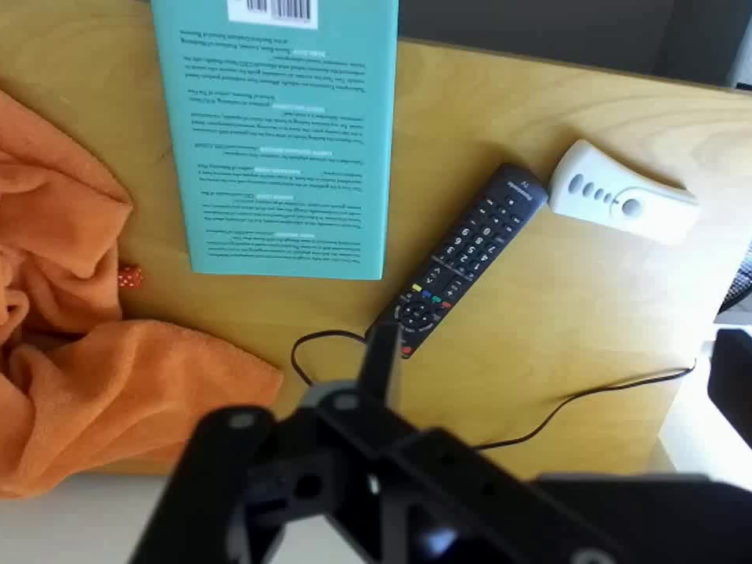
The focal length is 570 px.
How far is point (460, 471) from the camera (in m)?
0.088
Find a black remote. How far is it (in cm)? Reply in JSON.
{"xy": [509, 202], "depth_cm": 47.0}
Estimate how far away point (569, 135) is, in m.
0.471
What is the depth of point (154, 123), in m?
0.438
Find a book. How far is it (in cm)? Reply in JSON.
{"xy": [276, 65], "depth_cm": 40.0}
